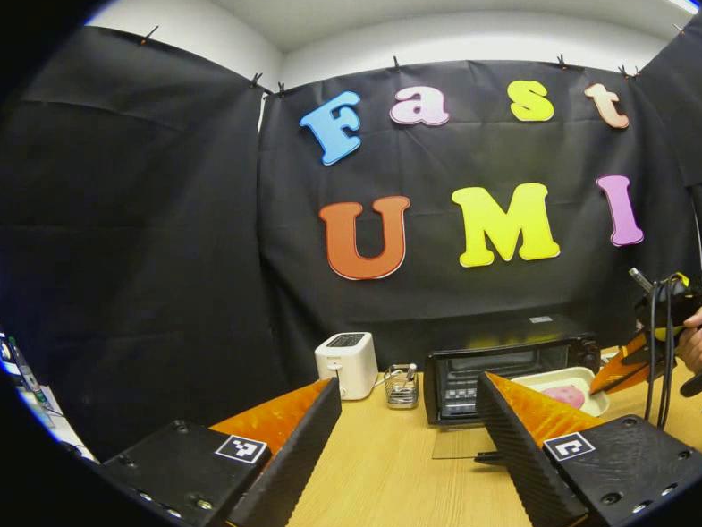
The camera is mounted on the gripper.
The distance between the lens and the white toaster near <348, 363> is 62.1 centimetres.
The camera is separated from the surface at <266, 310> by 99.8 centimetres.
Between the surface at <454, 469> and the surface at <241, 323>, the lens is nearest to the surface at <454, 469>.
